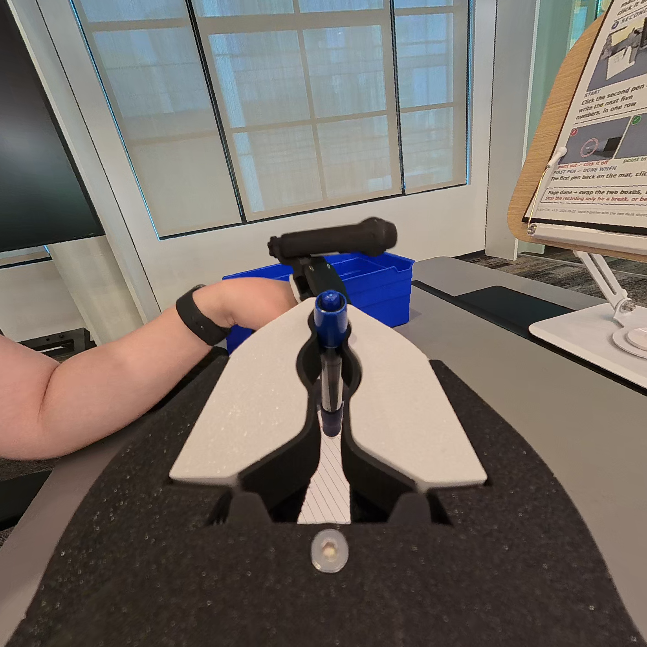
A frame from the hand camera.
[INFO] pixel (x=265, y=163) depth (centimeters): 273
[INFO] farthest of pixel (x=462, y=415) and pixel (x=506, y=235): pixel (x=506, y=235)
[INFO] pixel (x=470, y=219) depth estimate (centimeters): 330
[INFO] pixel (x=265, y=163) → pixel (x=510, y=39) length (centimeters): 231
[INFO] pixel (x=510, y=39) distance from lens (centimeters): 267
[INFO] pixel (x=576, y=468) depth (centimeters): 24
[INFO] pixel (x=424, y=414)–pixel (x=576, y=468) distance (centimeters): 25
